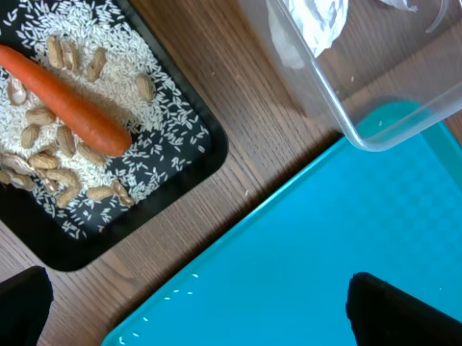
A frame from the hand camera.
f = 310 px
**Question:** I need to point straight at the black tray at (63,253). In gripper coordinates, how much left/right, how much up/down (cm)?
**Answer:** left by 12.4 / down by 11.7

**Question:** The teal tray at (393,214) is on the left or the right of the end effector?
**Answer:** right

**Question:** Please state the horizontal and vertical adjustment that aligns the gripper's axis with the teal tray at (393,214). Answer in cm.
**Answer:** right by 19.3 / down by 10.1

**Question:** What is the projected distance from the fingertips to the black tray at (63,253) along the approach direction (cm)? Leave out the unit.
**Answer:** 15.1

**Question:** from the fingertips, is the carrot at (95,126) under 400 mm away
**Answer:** Yes.

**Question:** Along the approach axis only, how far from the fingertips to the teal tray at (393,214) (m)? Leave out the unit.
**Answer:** 0.190

